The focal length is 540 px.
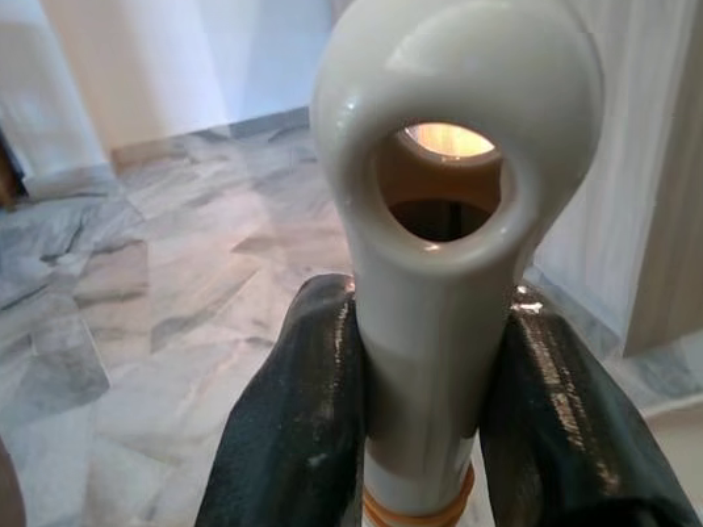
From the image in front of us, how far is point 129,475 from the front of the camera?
0.994 meters

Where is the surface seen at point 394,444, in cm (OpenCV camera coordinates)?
(0.7, 2.9, 8.6)

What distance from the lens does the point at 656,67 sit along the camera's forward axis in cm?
79.5

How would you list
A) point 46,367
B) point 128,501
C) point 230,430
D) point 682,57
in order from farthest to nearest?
1. point 46,367
2. point 128,501
3. point 682,57
4. point 230,430

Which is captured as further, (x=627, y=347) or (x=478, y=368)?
(x=627, y=347)

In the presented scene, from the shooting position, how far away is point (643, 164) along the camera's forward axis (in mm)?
864

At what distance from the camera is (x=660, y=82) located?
0.796 m

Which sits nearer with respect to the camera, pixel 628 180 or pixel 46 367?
pixel 628 180

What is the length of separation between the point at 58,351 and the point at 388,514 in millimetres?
1443

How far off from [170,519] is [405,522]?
943 mm

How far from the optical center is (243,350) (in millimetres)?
1245

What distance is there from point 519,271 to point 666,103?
901 mm

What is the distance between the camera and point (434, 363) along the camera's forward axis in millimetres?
71

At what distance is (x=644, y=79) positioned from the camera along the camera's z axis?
32.29 inches

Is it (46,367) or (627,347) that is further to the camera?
(46,367)

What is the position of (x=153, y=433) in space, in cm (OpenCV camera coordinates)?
(-38.7, 33.2, 107.2)

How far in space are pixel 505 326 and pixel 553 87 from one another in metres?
0.031

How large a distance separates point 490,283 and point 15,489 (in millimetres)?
962

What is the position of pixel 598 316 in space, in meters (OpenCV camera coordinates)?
(0.524, 0.112, 1.110)

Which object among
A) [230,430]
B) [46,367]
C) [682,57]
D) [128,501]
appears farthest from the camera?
[46,367]

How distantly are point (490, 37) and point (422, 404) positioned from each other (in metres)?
0.050

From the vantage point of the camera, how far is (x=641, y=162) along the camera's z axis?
2.841ft

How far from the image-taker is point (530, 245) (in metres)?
0.061
